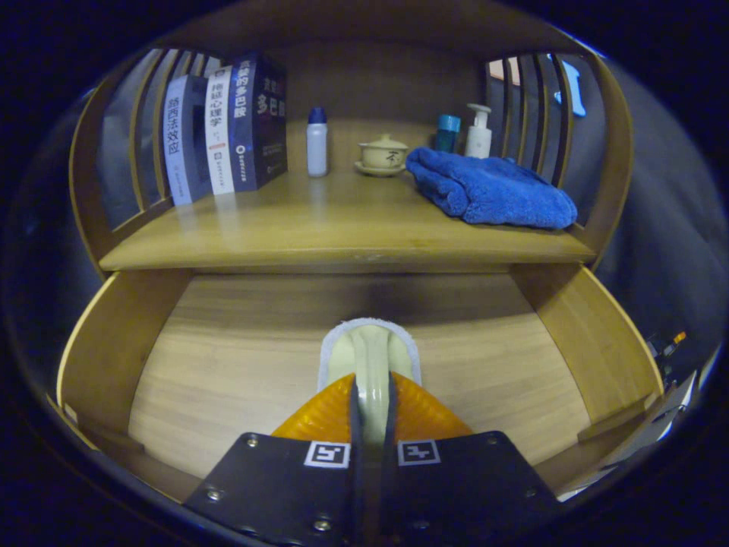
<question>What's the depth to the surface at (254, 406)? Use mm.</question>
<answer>172</answer>
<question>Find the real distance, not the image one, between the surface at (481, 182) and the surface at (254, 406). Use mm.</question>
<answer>304</answer>
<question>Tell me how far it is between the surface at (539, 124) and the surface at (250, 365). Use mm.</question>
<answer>524</answer>
